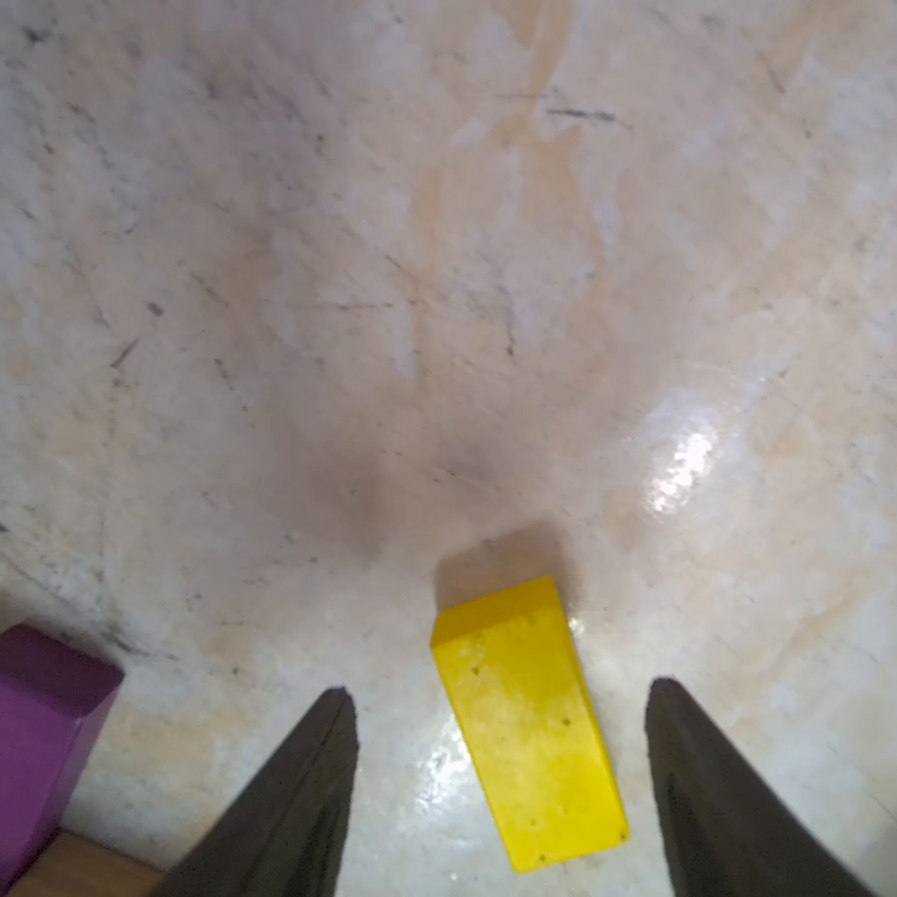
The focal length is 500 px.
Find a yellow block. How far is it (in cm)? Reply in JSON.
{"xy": [503, 649], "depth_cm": 10.9}
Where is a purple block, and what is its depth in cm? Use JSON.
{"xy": [30, 696], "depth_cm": 11.2}
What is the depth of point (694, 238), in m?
0.110
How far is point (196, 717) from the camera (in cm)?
12.9
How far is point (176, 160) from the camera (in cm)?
10.5
